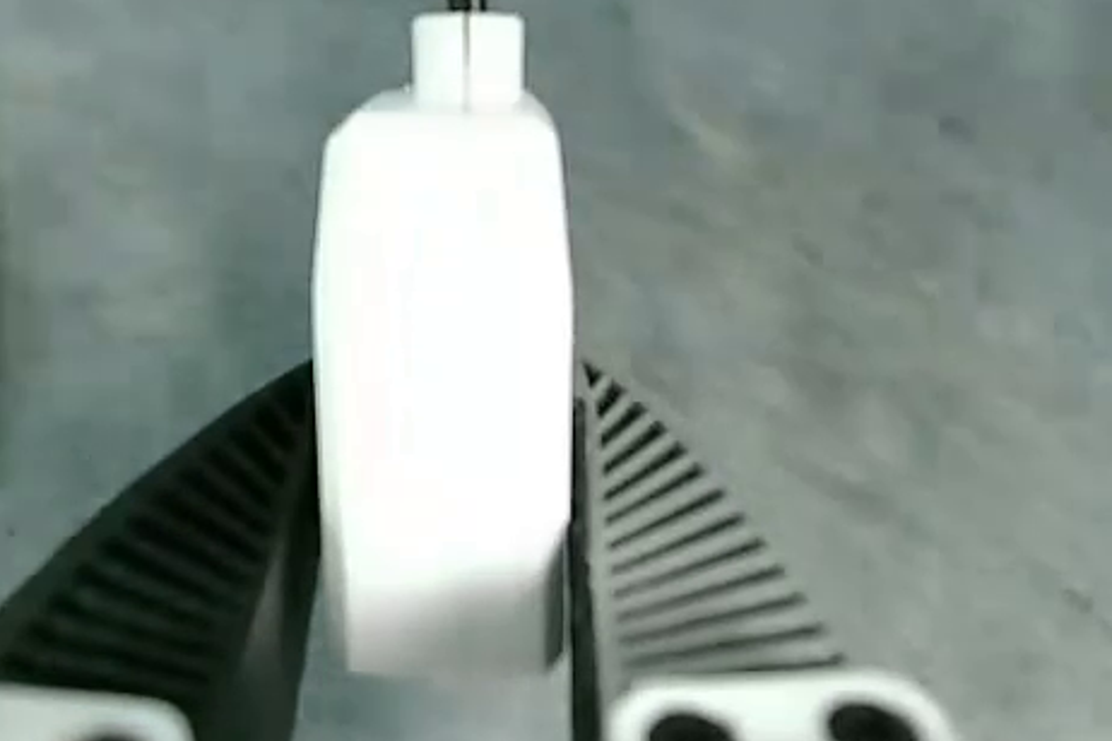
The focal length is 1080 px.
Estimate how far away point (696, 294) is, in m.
0.142
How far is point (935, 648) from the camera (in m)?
0.148
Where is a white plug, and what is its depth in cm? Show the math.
Position in the image: (441, 234)
Opposite edges: (442, 15), (442, 674)
Size in the image = 674 - 15 = 659 px
Real size ~ 6.4 cm
Depth = focal length * real size / size in the image = 1080 * 6.4 / 659 = 10.5 cm
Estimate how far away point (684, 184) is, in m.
0.139
